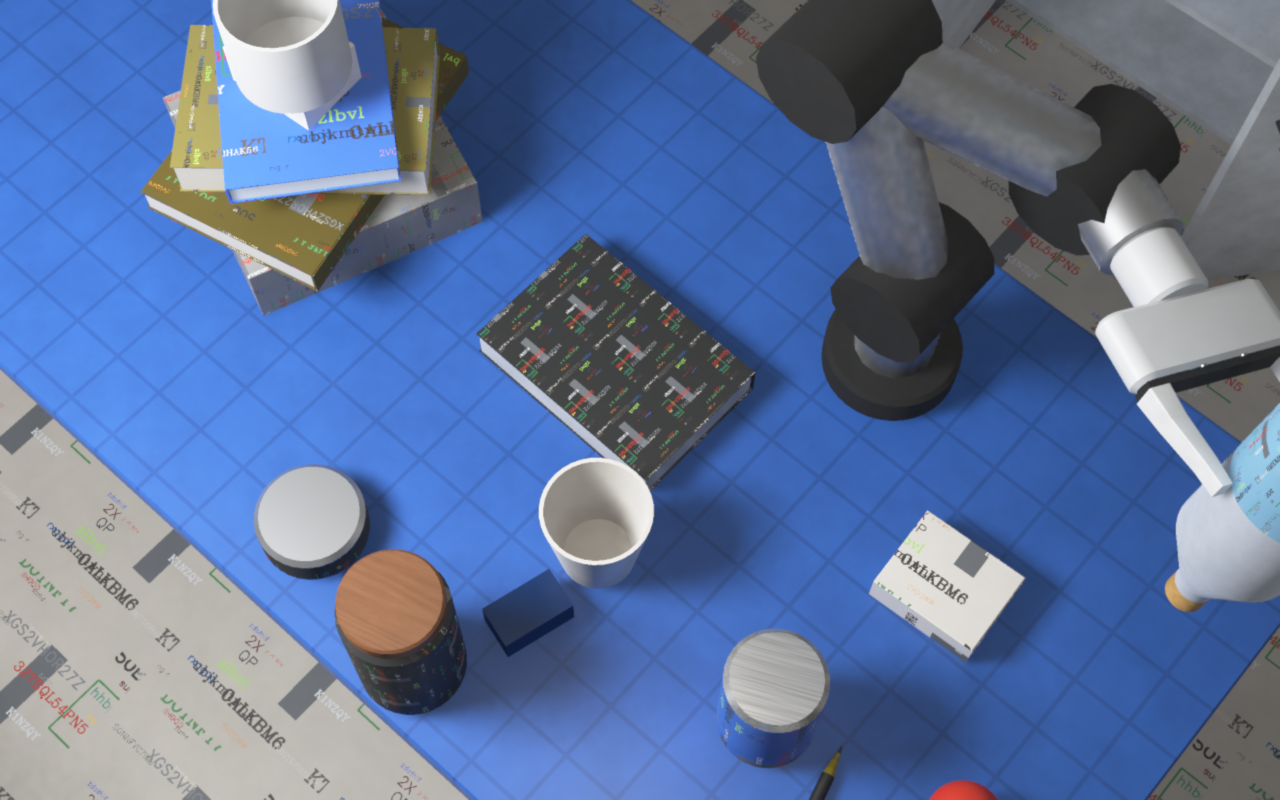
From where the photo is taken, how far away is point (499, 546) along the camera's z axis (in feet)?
4.575

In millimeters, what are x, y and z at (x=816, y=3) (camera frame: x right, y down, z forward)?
(114, -255, 1157)

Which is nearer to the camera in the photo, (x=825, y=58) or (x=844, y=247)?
(x=825, y=58)

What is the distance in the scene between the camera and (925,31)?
1.162 meters

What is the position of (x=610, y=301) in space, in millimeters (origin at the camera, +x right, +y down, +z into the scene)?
(-24, -79, 1451)

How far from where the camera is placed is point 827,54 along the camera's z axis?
3.709 feet

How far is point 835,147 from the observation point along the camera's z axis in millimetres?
1218

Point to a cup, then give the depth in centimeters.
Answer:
[596,520], 140.0 centimeters

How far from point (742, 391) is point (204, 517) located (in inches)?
17.11

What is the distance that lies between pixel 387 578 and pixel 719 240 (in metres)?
0.452

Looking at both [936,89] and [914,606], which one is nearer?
[936,89]

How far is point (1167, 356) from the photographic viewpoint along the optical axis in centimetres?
119.4

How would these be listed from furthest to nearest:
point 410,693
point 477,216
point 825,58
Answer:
point 477,216 → point 410,693 → point 825,58

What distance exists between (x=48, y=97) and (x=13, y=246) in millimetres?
150

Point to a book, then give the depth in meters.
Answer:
[615,361], 1.429 meters

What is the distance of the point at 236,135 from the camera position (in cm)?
138.1

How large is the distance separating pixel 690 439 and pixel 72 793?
947mm

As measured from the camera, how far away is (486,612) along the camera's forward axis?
1.342 metres

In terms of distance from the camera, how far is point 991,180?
230.6cm
